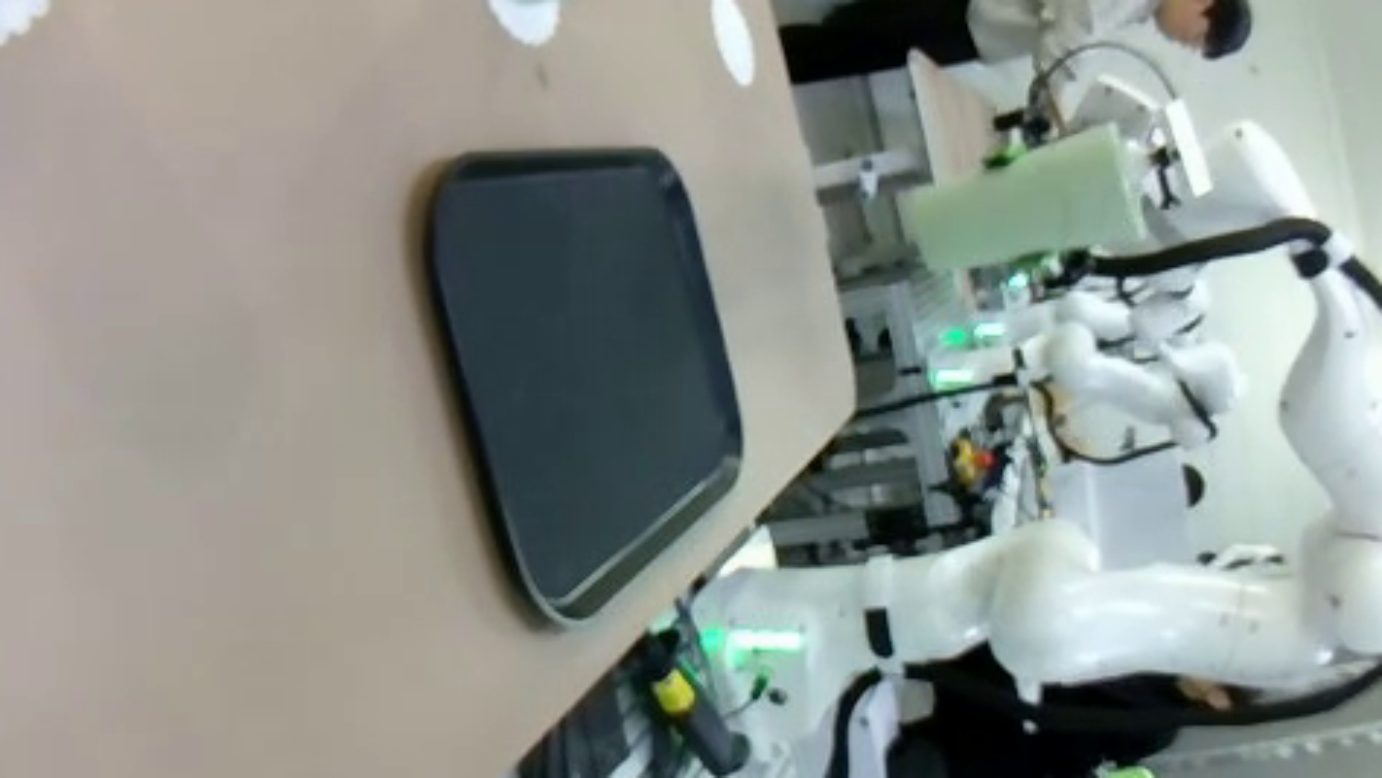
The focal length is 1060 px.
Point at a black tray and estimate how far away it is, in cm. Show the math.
Position in the image: (567, 275)
Opposite edges: (538, 153), (639, 570)
Span in pixels = sqrt((639 - 538)**2 + (570 - 153)**2) = 429 px
True span ~ 26.1 cm
Distance = focal length * true span / span in pixels = 1060 * 26.1 / 429 = 64.5 cm
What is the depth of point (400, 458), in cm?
47.0
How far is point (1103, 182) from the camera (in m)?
0.708
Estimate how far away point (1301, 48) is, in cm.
425.8
